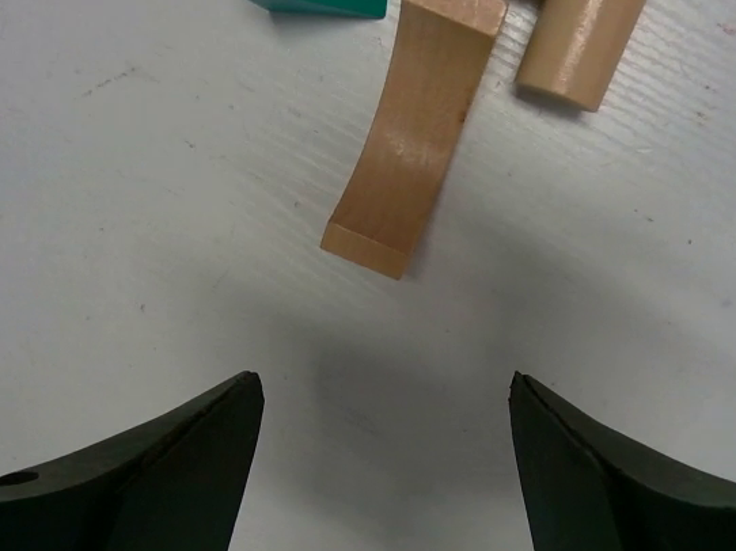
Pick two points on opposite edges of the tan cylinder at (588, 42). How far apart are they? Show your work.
True span ≈ 2.3 cm
Edges: (536, 23), (621, 55)
Apparent span = sqrt((621 - 536)^2 + (55 - 23)^2) = 91 px
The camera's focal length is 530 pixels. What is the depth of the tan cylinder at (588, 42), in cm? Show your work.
Depth = focal length * true span / apparent span = 530 * 2.3 / 91 = 13.4 cm
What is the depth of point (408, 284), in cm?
17.7
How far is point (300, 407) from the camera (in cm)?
20.0
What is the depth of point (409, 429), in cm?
19.7
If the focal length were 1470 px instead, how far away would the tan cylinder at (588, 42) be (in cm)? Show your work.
Depth = focal length * true span / apparent span = 1470 * 2.3 / 91 = 37.2 cm
